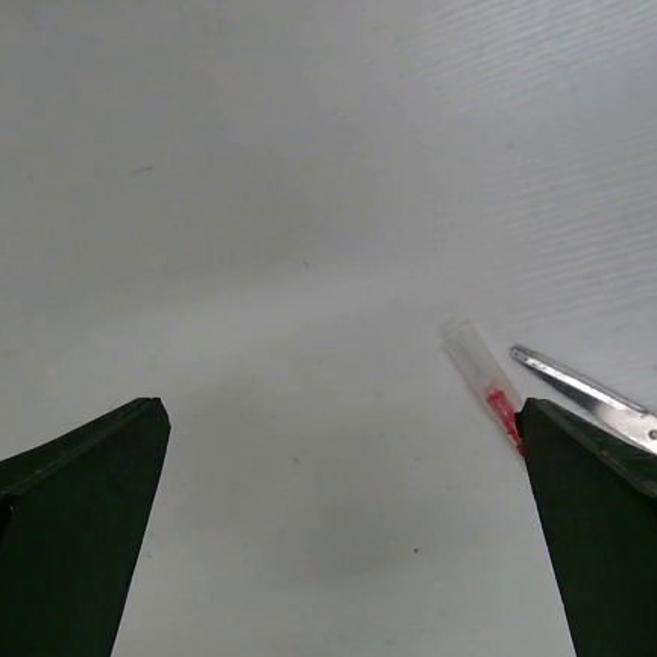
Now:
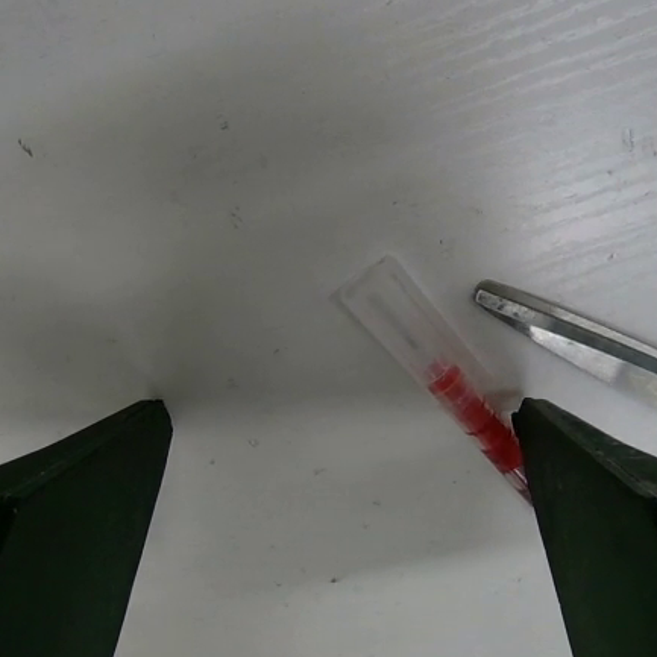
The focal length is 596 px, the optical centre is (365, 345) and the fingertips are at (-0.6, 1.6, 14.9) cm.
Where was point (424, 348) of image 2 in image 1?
[484, 376]
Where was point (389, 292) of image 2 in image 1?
[467, 340]
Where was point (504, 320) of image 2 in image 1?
[527, 367]
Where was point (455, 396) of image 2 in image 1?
[501, 407]
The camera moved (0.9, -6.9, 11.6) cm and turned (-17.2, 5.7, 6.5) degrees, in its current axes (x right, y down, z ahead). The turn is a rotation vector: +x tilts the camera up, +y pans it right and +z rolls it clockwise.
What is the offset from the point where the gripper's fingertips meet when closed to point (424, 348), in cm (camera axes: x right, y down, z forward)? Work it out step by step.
In image 1: (484, 376)
Lens distortion: small
Corrected for the turn = (484, 376) rotated by (17.2, -5.7, -6.5) degrees = (418, 184)
Shift in y = 184 - 348 = -164 px
Pixels from centre = 184 - 345 = -161 px
Depth = (focal length * move down - pixels from centre * move ahead) / shift = (596 * (-6.9) - (-161) * 11.6) / (-164) = (-4112.4 - (-1867.6)) / (-164) = -2244.8 / (-164) = 13.7 cm
Right of the camera = (x - centre x) * depth / focal length = (424 - 365) * 13.7 / 596 = 1.4 cm
Down from the camera = (y - centre y) * depth / focal length = (348 - 345) * 13.7 / 596 = 0.1 cm
Offset = (right, down, depth) - fingertips = (1.4, 0.1, 13.7) - (-0.6, 1.6, 14.9) = (2.0, -1.5, -1.2) cm
Between the fingers? no
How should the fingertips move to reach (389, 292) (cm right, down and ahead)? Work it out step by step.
In image 1: (467, 340)
Lens distortion: small
Corrected for the turn = (467, 340) rotated by (17.2, -5.7, -6.5) degrees = (398, 148)
Shift in y = 148 - 292 = -144 px
Pixels from centre = 148 - 345 = -197 px
Depth = (focal length * move down - pixels from centre * move ahead) / shift = (596 * (-6.9) - (-197) * 11.6) / (-144) = (-4112.4 - (-2285.2)) / (-144) = -1827.2 / (-144) = 12.7 cm
Right of the camera = (x - centre x) * depth / focal length = (389 - 365) * 12.7 / 596 = 0.5 cm
Down from the camera = (y - centre y) * depth / focal length = (292 - 345) * 12.7 / 596 = -1.1 cm
Offset = (right, down, depth) - fingertips = (0.5, -1.1, 12.7) - (-0.6, 1.6, 14.9) = (1.1, -2.7, -2.2) cm
Between the fingers? no
